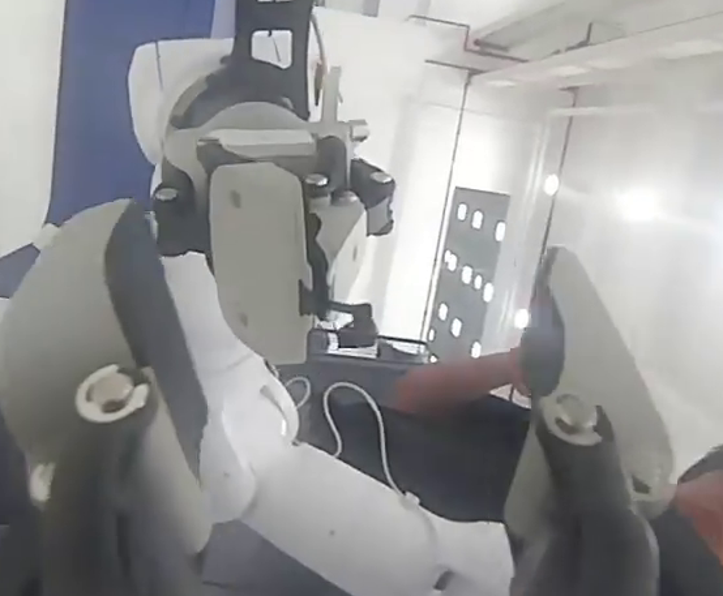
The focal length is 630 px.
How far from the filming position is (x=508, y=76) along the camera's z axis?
738.1 cm

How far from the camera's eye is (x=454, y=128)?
25.121 ft

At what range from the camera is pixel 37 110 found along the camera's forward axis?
0.59m

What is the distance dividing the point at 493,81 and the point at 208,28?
7.44 metres

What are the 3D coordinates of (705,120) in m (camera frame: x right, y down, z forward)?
(3.301, -1.697, 5.838)

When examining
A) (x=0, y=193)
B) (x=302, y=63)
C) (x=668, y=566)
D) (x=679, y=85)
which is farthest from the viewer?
(x=679, y=85)

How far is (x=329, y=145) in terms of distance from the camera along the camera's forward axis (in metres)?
0.23

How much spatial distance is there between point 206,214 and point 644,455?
0.563 feet

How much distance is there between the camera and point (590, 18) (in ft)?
21.91

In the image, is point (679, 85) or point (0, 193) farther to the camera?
point (679, 85)

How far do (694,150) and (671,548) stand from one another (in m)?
6.80

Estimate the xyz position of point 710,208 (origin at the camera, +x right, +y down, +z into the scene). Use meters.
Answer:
(3.234, -0.830, 5.688)

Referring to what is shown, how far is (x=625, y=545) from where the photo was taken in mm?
76

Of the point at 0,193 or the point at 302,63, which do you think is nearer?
the point at 302,63

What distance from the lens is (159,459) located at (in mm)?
86

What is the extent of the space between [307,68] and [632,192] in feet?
22.72

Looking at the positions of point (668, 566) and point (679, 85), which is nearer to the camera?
point (668, 566)

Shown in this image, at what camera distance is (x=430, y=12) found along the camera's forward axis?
685.7 cm

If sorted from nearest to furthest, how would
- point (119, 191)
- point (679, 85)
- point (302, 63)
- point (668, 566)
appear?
point (668, 566) → point (302, 63) → point (119, 191) → point (679, 85)

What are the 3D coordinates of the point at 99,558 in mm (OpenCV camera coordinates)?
(-30, 30, 72)

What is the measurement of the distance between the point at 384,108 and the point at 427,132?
0.61 metres

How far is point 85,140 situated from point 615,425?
0.73 metres

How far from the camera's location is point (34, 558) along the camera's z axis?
7.6 cm
